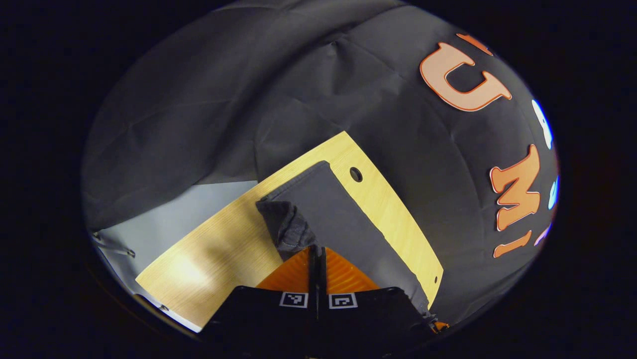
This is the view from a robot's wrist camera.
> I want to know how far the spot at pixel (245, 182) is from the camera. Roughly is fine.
103 centimeters from the camera.
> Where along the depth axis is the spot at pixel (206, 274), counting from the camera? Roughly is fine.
Approximately 16 centimeters.
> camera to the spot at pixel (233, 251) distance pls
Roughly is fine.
That's 21 centimeters.
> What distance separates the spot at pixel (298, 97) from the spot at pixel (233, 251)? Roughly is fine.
Just about 63 centimeters.
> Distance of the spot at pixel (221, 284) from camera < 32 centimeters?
yes
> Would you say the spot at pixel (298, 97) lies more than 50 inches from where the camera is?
no
